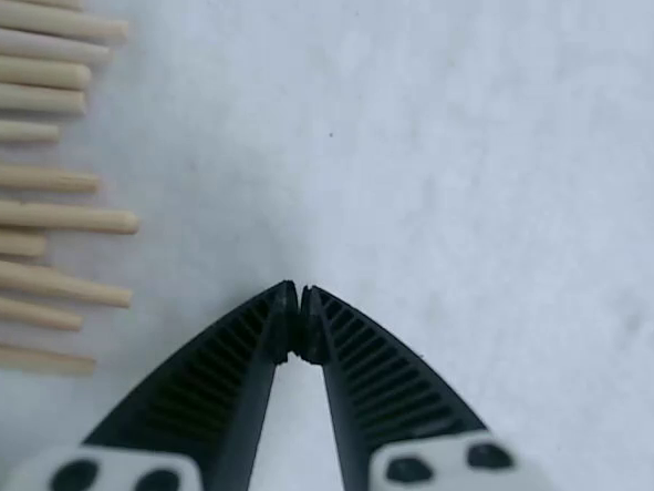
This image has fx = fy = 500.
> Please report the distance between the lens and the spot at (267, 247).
It's 141 millimeters away.
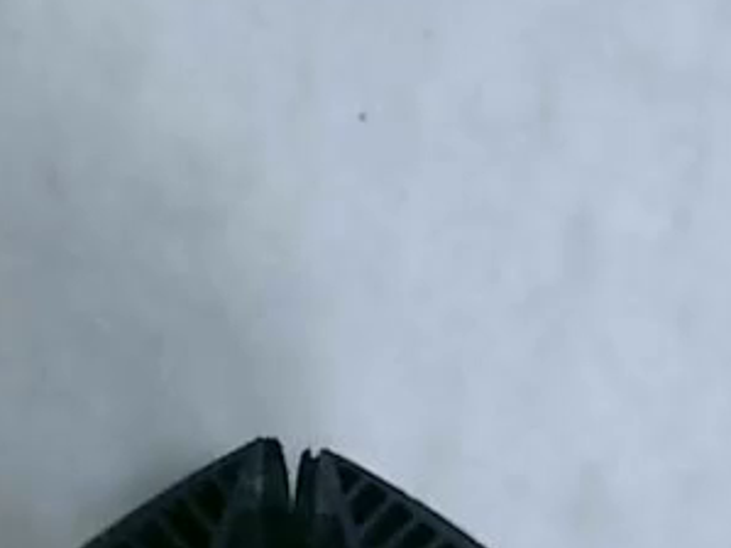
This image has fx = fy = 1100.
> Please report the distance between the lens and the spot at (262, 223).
It's 144 millimeters away.
